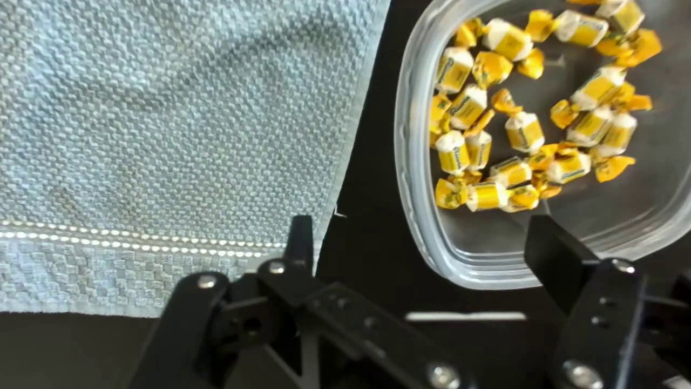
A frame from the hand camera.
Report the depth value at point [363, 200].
About 9.9 in
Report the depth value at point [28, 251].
About 9.2 in
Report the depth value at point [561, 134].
About 9.7 in
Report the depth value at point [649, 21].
About 8.7 in
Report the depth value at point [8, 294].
About 9.5 in
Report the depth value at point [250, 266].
About 10.2 in
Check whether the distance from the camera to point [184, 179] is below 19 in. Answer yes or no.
Yes
